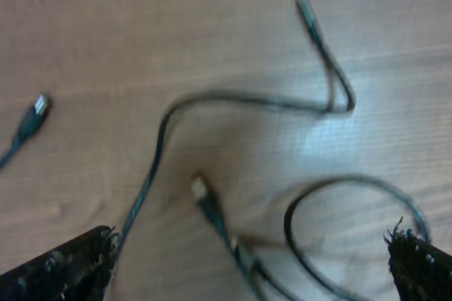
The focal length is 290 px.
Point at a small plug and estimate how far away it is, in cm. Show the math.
Position in the image: (37, 113)
Edge pixels: (18, 143), (48, 96)
Span in pixels = √((48 − 18)² + (143 − 96)²) = 56 px
Actual span ≈ 4.9 cm
Distance = focal length × actual span / span in pixels = 290 × 4.9 / 56 = 25.4 cm
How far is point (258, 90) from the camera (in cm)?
23.3
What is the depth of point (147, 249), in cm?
23.9
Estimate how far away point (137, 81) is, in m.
0.239
